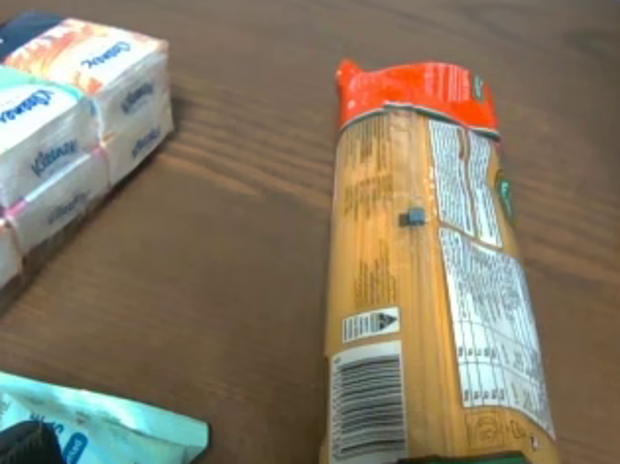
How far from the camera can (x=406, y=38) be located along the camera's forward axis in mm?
436

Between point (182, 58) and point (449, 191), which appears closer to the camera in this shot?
point (449, 191)

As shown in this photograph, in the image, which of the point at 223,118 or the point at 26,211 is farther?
the point at 223,118

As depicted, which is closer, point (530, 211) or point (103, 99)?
point (103, 99)

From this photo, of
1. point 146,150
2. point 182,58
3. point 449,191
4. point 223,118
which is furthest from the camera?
point 182,58

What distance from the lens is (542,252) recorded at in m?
0.303

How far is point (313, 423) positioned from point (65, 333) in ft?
0.332

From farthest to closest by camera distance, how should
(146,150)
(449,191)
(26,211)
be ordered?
(146,150)
(449,191)
(26,211)

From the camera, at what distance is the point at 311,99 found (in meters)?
0.374

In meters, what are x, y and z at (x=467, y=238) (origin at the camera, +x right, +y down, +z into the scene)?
(0.065, 0.003, 0.258)

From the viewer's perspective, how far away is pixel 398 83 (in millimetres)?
328

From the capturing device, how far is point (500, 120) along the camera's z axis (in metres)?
0.376

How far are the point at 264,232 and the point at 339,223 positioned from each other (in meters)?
0.037

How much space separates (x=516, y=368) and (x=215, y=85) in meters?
0.242

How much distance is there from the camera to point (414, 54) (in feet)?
1.383

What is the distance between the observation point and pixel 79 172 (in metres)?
0.275

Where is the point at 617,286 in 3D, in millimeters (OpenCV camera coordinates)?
(146, 26, 291)

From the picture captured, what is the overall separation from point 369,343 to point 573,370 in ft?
0.313

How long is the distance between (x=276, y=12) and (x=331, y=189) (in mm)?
180

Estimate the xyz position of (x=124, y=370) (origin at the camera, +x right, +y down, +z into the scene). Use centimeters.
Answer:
(-6.8, 5.1, 24.3)

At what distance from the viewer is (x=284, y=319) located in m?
0.264

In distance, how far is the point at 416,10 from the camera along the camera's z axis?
0.465 meters

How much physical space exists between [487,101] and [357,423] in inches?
7.85
